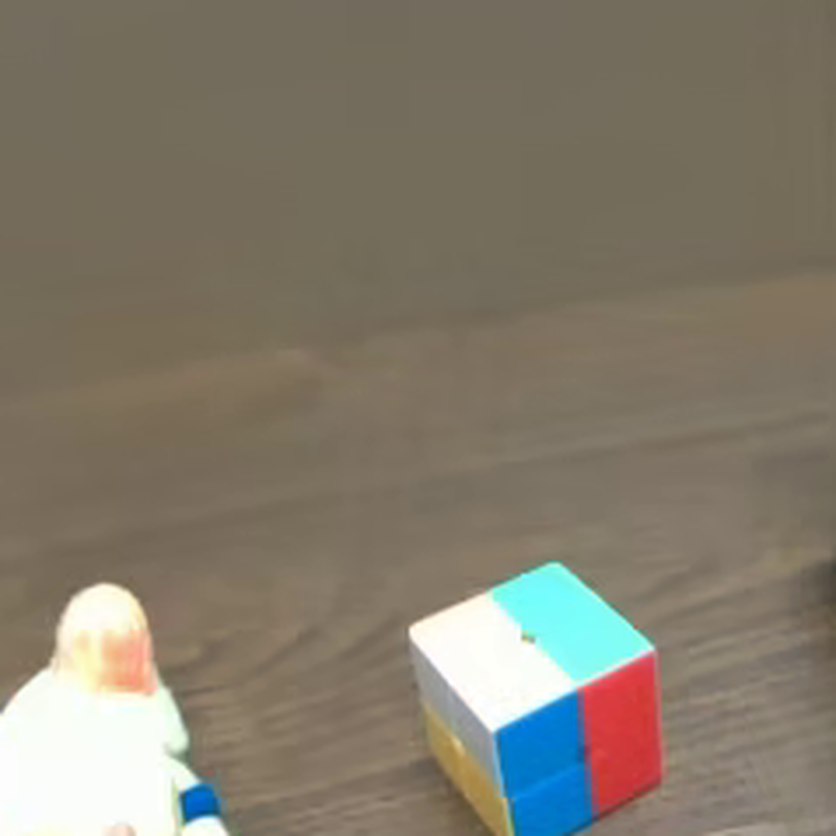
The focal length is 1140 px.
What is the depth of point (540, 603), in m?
0.312
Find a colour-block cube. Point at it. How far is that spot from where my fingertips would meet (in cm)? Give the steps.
Where the fingertips would meet: at (512, 824), depth ≈ 9.5 cm
Colour-block cube: at (533, 662), depth ≈ 29.0 cm
Forward = object depth − fingertip depth = 29.0 − 9.5 = 19.5 cm
Right of the fingertips ≈ 0.3 cm
Down from the fingertips ≈ 2.8 cm
Distance = √(forward² + right² + down²) = √(19.5² + 0.3² + 2.8²) = 19.7 cm
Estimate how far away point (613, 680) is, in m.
0.287
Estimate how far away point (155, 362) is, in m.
0.600
